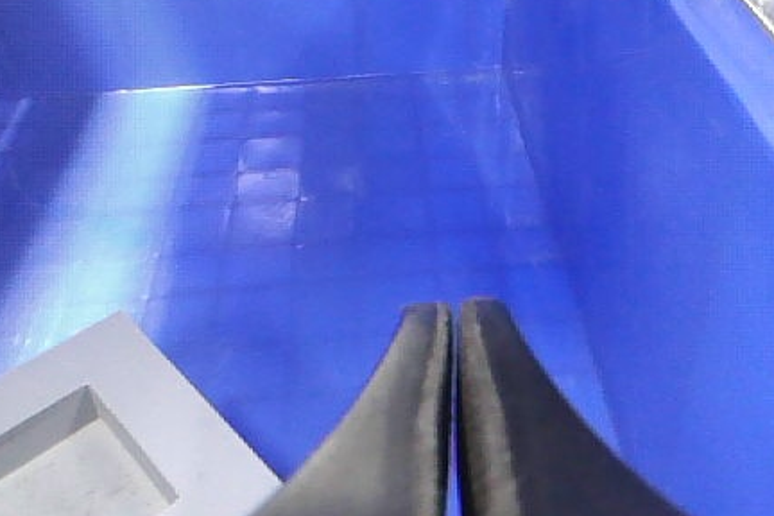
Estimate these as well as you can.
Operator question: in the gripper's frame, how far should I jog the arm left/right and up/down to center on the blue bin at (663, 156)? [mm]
right: 65 / down: 26
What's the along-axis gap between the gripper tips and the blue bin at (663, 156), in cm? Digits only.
14.1
